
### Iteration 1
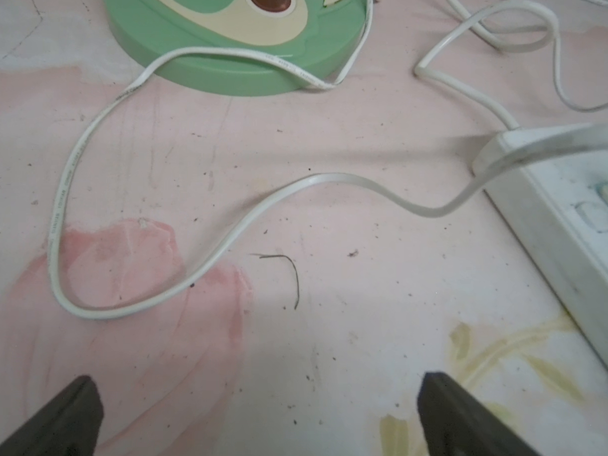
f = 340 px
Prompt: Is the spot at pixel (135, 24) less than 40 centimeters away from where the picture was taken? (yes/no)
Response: Yes


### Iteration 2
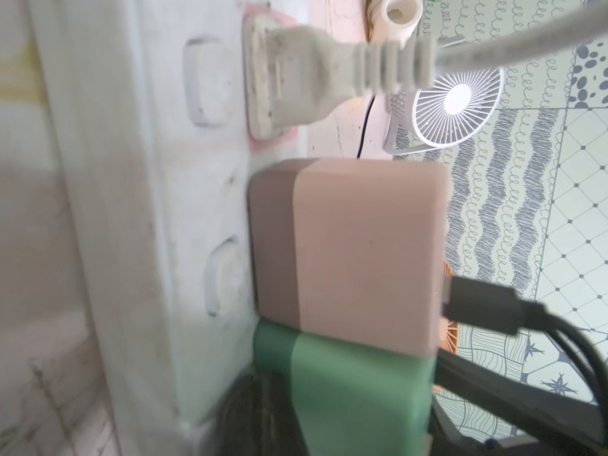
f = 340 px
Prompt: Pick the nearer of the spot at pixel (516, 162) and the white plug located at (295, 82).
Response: It looks like the white plug located at (295, 82) is nearer.

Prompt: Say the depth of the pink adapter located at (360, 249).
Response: Roughly 8.0 centimeters.

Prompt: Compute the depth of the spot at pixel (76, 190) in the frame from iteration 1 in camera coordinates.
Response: Close to 17.2 centimeters.

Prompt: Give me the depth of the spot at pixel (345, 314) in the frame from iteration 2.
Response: Depth: 8.8 centimeters.

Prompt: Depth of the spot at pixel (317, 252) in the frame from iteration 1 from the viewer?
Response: Close to 18.3 centimeters.

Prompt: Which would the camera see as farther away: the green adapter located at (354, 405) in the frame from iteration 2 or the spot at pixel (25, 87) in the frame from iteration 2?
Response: The green adapter located at (354, 405) in the frame from iteration 2 is the farther one.

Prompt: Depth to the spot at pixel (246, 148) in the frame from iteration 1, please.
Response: Around 20.9 centimeters.

